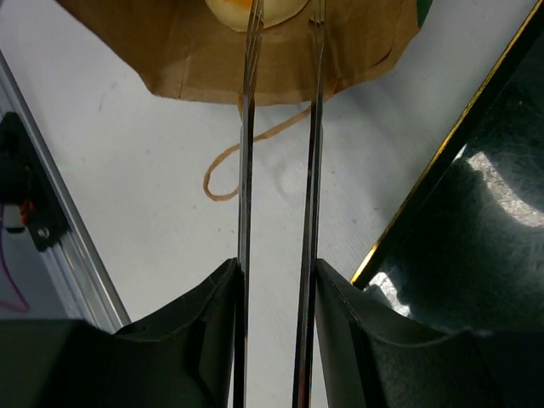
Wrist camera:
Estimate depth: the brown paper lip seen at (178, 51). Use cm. The brown paper lip seen at (178, 51) sits about 23.2 cm away.
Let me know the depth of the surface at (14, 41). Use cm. 46.1 cm.
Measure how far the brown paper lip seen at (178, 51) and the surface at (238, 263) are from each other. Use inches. Roughly 6.8 in.
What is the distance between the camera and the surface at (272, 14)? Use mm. About 210 mm.
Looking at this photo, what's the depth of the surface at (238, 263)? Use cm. That's 13.3 cm.
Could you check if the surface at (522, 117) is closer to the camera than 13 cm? No
